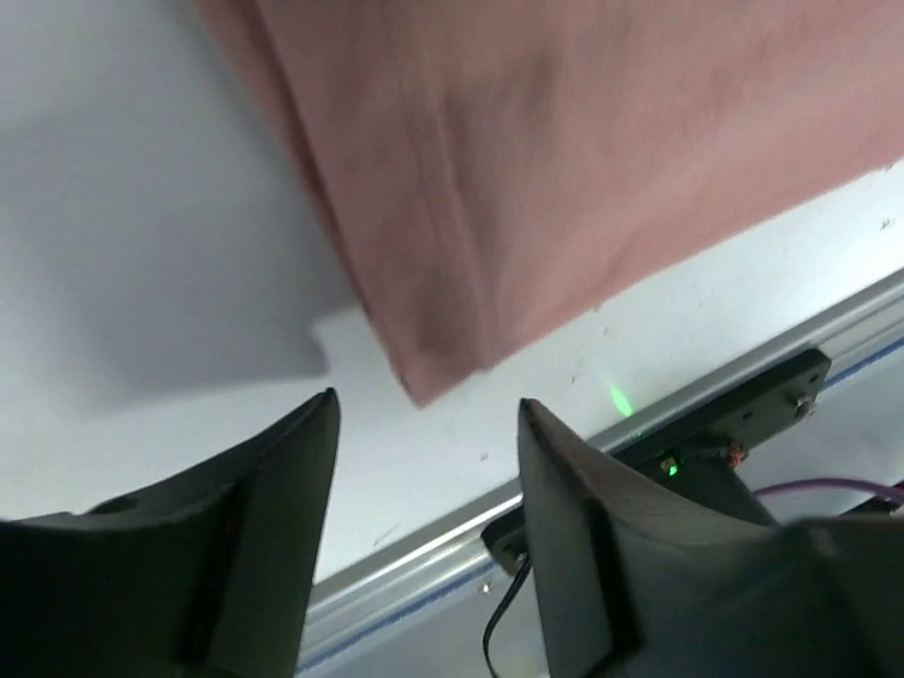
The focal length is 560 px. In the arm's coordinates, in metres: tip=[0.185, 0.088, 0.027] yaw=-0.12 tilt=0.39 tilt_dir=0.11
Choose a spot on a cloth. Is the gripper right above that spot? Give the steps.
Cloth: at (510, 158)
Going straight down, the gripper lands at: (405, 356)
Offset right in the picture ≈ 0.030 m
Offset up in the picture ≈ 0.056 m
Picture right, in the arm's axes = (cos(yaw), sin(yaw)) = (cos(-0.12), sin(-0.12)) = (0.993, -0.120)
Picture up, in the arm's axes = (-sin(yaw), cos(yaw)) = (0.120, 0.993)
Move = offset right × picture right + offset up × picture up = 0.030 × (0.993, -0.120) + 0.056 × (0.120, 0.993) = (0.037, 0.052) m
Goal = tip + move = (0.185, 0.088) + (0.037, 0.052) = (0.222, 0.140) m
Distance to move = √(0.037² + 0.052²) = 0.064 m
Lined up (within 0.02 m)? 0.064 ≥ 0.02, so no
